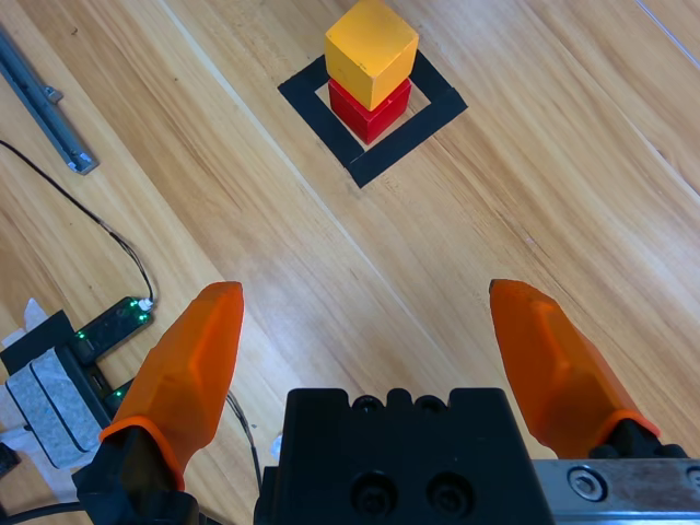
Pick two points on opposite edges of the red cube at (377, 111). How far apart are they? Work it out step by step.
Physical size ≈ 5.1 cm
Edge pixels: (334, 111), (404, 111)
Apparent size = 404 - 334 = 70 px
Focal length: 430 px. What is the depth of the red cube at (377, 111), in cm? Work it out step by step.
Depth = focal length × physical size / apparent size = 430 × 5.1 / 70 = 31.3 cm
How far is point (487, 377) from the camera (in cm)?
30.1
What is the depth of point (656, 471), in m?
0.07
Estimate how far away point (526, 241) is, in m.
0.31
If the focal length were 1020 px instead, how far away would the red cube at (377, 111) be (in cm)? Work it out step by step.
Depth = focal length × physical size / apparent size = 1020 × 5.1 / 70 = 74.3 cm
